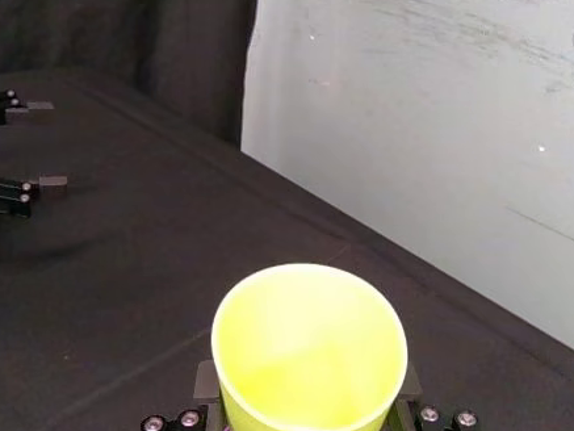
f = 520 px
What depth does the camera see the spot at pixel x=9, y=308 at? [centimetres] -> 36.8 cm.
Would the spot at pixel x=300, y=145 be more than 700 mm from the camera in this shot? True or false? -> True.
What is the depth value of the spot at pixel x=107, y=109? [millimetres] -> 687 mm.
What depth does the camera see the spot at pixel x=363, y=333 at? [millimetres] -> 176 mm.
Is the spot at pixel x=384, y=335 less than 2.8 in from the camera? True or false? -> False.
